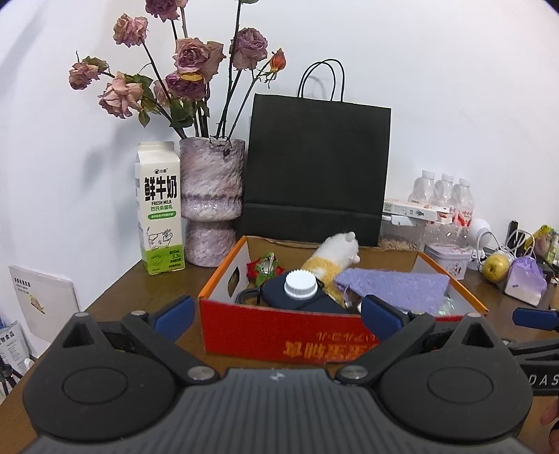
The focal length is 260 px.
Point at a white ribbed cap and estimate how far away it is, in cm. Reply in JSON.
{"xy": [301, 286], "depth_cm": 30.4}
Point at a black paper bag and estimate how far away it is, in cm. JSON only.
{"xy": [317, 163], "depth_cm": 44.0}
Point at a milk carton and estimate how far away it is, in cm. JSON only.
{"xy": [158, 164], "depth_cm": 38.9}
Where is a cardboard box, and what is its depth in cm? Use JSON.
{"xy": [233, 330], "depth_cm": 24.3}
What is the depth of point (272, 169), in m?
0.44
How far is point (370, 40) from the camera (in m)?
0.46
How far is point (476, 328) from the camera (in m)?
0.07
